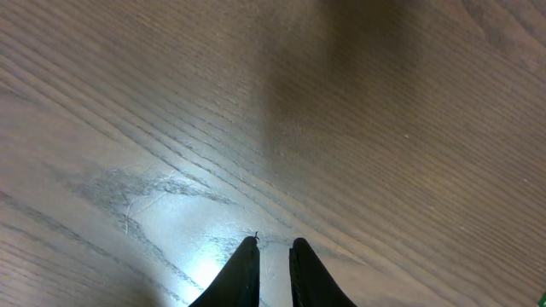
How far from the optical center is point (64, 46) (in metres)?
0.17

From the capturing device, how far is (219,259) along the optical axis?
0.659 feet

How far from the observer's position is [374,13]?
18.2 cm

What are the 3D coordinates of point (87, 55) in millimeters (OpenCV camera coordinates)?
(-120, -63, 175)

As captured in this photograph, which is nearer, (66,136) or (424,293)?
(66,136)

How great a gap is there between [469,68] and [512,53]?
0.03 meters

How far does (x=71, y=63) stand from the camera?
0.17 metres

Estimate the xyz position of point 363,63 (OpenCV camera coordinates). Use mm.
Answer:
(59, -61, 186)

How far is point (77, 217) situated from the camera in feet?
0.62

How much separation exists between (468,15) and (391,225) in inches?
6.11

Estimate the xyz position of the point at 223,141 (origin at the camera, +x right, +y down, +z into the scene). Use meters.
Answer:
(-0.035, -0.009, 0.188)

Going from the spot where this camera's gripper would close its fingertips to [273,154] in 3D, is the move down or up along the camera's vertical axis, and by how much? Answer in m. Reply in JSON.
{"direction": "up", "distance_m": 0.033}

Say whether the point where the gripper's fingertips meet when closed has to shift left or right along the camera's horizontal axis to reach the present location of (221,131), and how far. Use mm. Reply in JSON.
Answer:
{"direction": "left", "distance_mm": 35}

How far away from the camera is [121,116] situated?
0.18 meters

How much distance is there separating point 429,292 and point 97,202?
0.26 metres

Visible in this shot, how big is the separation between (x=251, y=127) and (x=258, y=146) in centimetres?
1.4

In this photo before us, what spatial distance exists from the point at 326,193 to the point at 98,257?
16.9 cm

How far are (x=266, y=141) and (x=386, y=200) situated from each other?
9.8 cm

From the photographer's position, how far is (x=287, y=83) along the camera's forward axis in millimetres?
185

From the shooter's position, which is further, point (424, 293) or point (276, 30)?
point (424, 293)

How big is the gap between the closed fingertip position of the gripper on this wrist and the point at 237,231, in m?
0.11

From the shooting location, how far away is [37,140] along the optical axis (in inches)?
7.11

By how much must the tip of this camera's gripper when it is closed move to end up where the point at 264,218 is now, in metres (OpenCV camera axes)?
(-0.006, 0.013, 0.103)

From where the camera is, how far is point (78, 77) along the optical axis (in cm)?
17.7

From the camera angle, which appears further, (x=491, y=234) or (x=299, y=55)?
(x=491, y=234)
